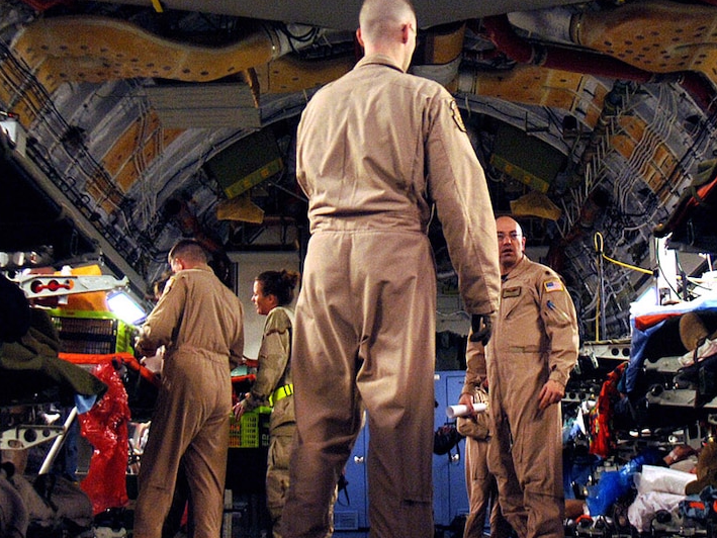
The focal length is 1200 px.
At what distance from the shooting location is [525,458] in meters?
6.17

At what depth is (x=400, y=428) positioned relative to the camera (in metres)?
3.50

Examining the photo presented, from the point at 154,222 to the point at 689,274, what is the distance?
6.05 m

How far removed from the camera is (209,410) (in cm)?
742

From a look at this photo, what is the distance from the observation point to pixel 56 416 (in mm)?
8005

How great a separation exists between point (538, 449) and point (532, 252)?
12.2 m

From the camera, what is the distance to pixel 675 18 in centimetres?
868

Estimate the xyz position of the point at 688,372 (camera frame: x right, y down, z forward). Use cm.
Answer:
(180, 56, 662)

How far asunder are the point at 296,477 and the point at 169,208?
36.2ft

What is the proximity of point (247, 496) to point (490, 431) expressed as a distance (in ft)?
12.3

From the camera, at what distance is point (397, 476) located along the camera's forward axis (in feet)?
11.5

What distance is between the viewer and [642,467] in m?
8.78

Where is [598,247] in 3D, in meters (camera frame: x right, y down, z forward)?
(2.94, -0.28, 14.71)

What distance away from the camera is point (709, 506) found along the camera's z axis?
6261 mm

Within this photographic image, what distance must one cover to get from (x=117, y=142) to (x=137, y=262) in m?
1.69

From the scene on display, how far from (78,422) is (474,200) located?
540 centimetres

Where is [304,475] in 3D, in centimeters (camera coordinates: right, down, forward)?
(-15, 60, 367)

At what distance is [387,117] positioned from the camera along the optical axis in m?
3.67
